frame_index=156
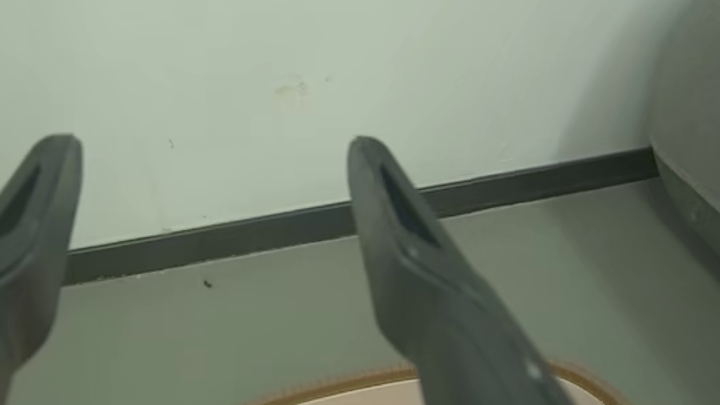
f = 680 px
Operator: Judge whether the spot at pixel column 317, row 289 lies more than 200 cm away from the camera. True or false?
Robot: False.
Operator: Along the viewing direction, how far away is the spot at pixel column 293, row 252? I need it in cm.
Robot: About 78.7 cm.
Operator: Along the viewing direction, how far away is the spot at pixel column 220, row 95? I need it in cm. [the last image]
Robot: About 64.4 cm.
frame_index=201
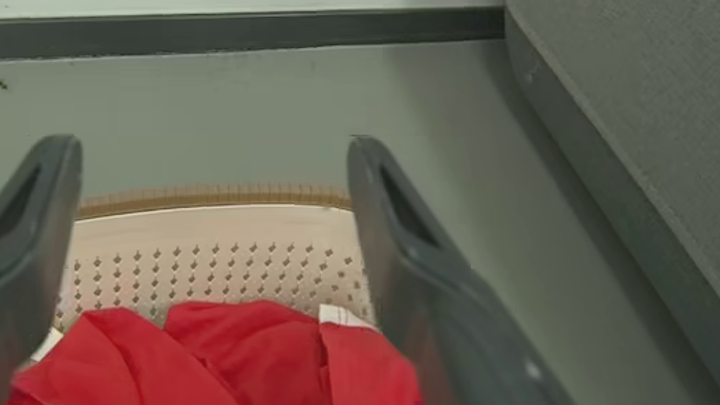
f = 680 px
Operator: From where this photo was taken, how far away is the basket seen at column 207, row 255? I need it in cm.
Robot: About 43.5 cm.
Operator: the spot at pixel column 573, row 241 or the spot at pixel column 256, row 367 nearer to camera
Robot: The spot at pixel column 256, row 367.
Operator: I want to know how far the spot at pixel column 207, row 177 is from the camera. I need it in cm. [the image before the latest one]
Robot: About 70.4 cm.
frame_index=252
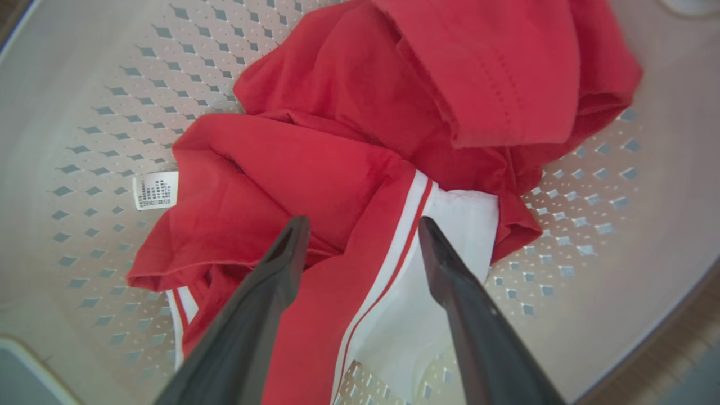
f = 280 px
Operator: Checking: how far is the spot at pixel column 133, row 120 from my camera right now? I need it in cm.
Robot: About 16.5 cm.
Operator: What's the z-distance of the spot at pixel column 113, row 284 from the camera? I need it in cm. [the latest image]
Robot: About 16.9 cm.
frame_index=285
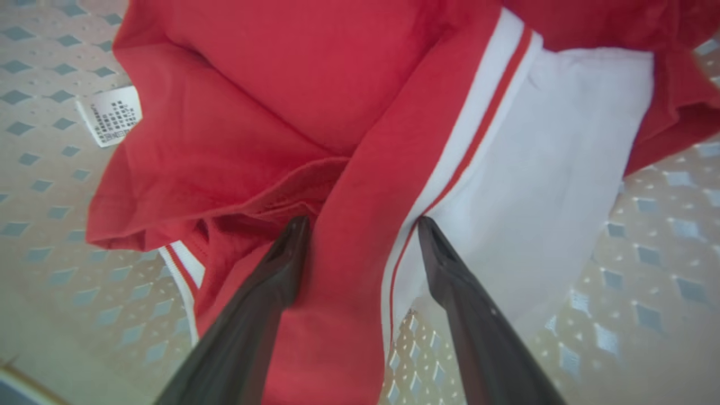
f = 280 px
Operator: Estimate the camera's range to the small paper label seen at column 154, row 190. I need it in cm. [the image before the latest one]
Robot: About 20.6 cm.
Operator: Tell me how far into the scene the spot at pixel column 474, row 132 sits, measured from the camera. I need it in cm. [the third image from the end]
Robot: About 71.5 cm.
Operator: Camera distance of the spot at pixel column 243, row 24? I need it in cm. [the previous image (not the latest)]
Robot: About 16.7 cm.
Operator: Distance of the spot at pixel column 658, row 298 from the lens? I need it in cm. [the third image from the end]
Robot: About 65.5 cm.
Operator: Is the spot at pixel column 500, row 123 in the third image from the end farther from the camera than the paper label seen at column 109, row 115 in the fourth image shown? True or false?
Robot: True.
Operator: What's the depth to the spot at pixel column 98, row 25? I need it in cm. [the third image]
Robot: About 11.4 cm.
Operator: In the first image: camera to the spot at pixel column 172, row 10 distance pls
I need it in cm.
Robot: About 57.2 cm.
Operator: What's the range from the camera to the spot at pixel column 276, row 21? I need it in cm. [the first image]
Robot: About 61.1 cm.
